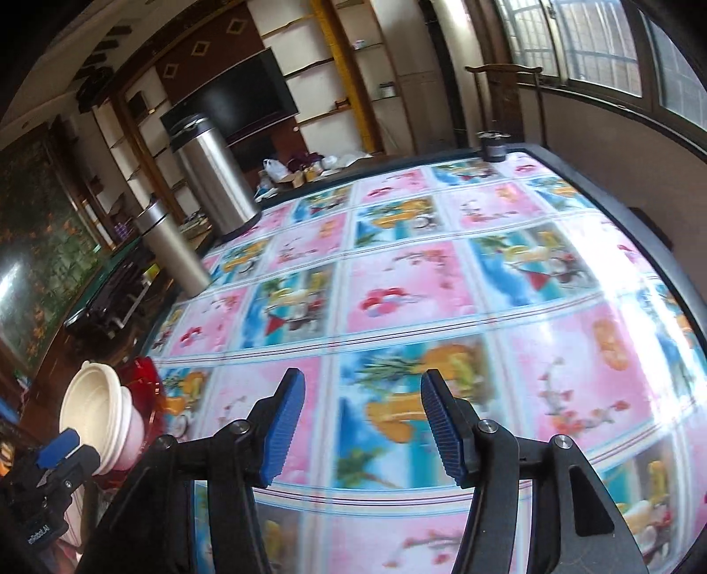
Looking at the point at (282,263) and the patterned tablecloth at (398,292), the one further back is the point at (282,263).
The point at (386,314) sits 10.7 inches from the camera.
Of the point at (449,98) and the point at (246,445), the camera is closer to the point at (246,445).
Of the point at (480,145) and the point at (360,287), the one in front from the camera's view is the point at (360,287).
